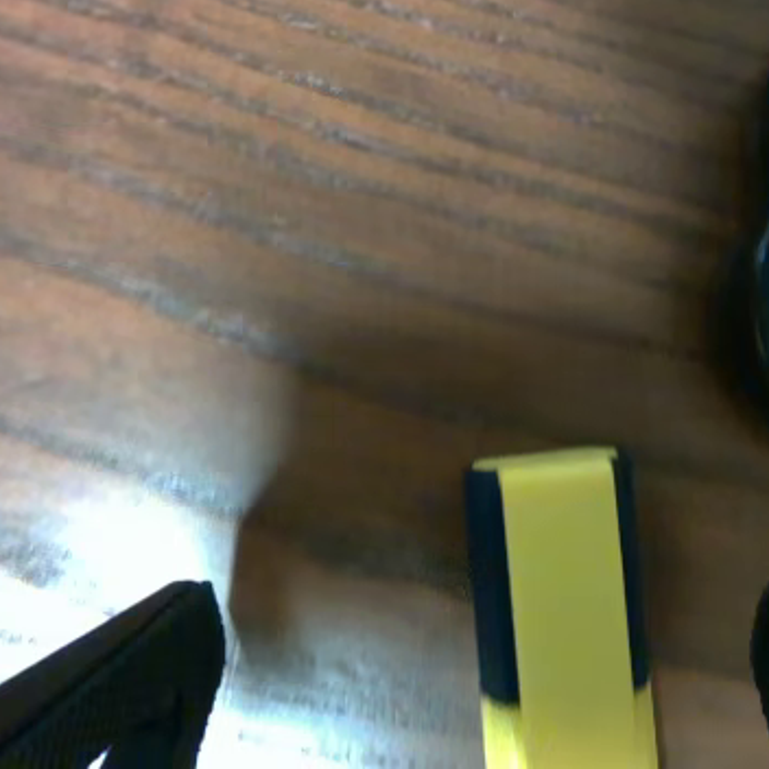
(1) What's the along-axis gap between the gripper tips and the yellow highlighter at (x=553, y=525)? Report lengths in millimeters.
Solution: For the fingertips to be even with the yellow highlighter at (x=553, y=525), the arm must advance 7 millimeters.
